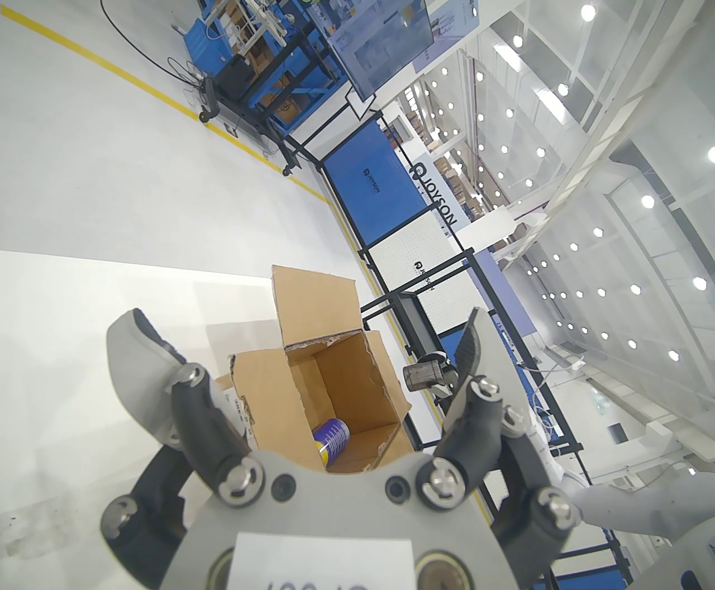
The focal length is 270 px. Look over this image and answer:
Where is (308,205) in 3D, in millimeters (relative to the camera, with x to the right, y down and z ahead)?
(-375, -1039, 2954)

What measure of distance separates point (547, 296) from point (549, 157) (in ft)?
9.002

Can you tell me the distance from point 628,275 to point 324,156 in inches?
202.03

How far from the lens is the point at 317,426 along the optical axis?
58.8 centimetres

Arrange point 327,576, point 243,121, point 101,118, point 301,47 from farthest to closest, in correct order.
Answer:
point 243,121, point 301,47, point 101,118, point 327,576

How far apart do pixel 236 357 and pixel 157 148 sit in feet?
5.842

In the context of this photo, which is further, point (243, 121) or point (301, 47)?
point (243, 121)

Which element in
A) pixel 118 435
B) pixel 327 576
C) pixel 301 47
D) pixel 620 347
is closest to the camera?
pixel 327 576

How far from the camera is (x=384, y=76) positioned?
2549 mm

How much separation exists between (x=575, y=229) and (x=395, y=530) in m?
6.315

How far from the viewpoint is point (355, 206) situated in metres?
3.651

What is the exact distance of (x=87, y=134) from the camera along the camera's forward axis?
1.133 m

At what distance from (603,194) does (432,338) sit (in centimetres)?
460.1

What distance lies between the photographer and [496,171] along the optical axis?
516.6 centimetres

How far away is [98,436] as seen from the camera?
0.277 m

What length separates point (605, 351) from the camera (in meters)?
5.014

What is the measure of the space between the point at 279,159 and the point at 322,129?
90.1cm

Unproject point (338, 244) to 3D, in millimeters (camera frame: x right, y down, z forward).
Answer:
(-44, -640, 3135)

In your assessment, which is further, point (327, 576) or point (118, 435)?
point (118, 435)

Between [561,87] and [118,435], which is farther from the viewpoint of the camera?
[561,87]

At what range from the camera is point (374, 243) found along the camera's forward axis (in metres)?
3.499

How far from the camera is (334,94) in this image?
2998mm

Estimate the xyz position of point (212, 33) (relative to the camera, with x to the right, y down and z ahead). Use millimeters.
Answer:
(-1216, -2501, 2323)
